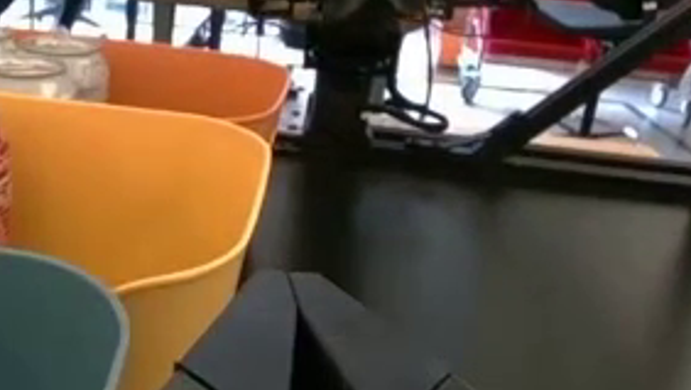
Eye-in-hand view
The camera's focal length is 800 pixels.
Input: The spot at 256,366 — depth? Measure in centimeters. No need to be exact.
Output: I'd say 8 cm.
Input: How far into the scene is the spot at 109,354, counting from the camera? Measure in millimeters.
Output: 235 mm from the camera.
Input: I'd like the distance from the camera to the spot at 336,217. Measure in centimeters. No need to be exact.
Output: I'd estimate 59 cm.
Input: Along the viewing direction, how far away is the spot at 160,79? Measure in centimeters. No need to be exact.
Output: About 58 cm from the camera.
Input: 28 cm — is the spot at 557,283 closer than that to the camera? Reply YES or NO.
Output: NO
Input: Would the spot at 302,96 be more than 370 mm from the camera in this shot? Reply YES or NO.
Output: YES
